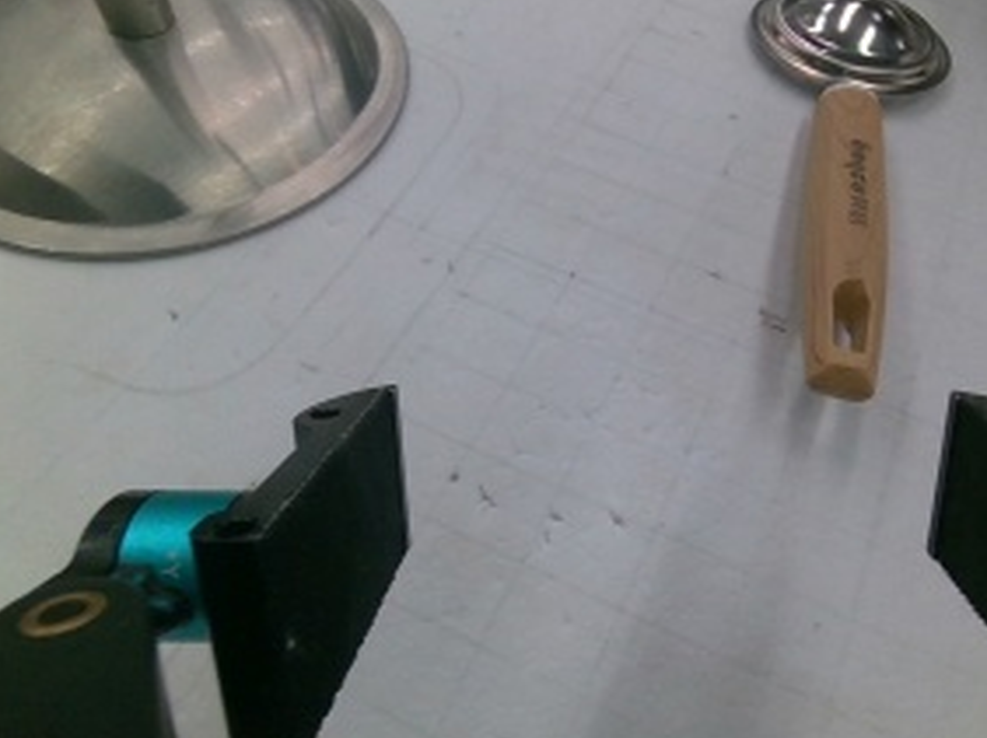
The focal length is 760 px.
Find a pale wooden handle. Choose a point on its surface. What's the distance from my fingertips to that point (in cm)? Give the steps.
Where the fingertips would meet: at (660, 449), depth ≈ 11.4 cm
Pale wooden handle: at (845, 225), depth ≈ 19.8 cm
Ahead = object depth − fingertip depth = 19.8 − 11.4 = 8.4 cm
Right of the fingertips ≈ 5.5 cm
Down from the fingertips ≈ -5.3 cm
Straight-line distance = √(ahead² + right² + down²) = √(8.4² + 5.5² + (-5.3)²) = 11.4 cm
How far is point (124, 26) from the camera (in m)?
0.21
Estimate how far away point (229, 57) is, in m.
0.23
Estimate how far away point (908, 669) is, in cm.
16.4
